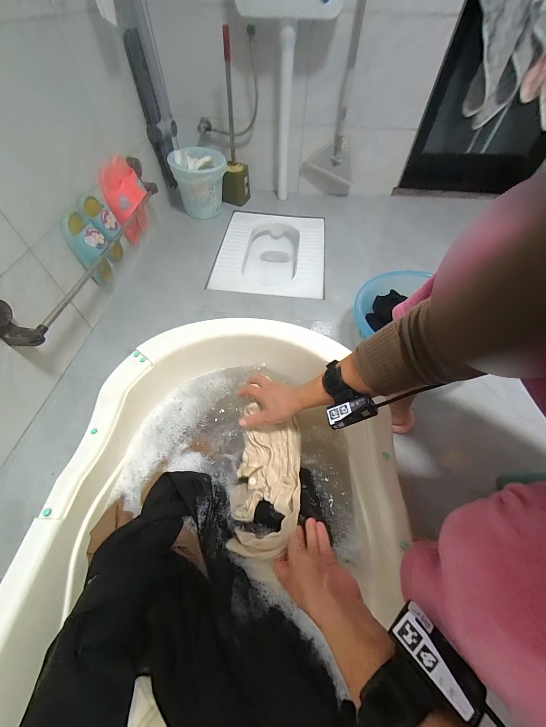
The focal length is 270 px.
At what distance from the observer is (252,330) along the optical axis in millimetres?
578

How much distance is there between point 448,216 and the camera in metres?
1.317

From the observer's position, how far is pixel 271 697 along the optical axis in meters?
0.325

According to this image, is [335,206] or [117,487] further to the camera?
[335,206]

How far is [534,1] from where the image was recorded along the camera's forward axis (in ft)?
2.894

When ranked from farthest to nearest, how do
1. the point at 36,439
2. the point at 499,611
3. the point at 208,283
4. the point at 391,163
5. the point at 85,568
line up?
the point at 391,163
the point at 208,283
the point at 36,439
the point at 85,568
the point at 499,611

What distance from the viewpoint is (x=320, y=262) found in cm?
109.1

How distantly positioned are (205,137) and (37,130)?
777mm

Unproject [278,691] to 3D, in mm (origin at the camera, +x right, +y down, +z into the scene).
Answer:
(7, 401, 329)

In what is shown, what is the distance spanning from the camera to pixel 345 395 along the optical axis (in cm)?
41.4

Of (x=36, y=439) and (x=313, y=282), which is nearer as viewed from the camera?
(x=36, y=439)

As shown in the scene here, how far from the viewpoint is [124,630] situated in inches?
12.78

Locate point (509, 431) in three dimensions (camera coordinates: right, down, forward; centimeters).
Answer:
(60.6, 17.6, 69.2)

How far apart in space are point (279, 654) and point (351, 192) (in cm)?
163.4

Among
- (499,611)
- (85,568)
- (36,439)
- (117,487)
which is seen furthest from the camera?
(36,439)

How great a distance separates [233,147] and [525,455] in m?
1.664

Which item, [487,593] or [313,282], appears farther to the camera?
[313,282]

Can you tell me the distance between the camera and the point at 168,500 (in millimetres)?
441

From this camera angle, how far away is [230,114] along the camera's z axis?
3.915 ft

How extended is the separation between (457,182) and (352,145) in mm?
598

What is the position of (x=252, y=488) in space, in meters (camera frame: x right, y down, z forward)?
(-0.037, 0.223, 0.480)

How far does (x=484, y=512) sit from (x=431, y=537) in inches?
13.70

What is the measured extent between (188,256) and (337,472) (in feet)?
3.279
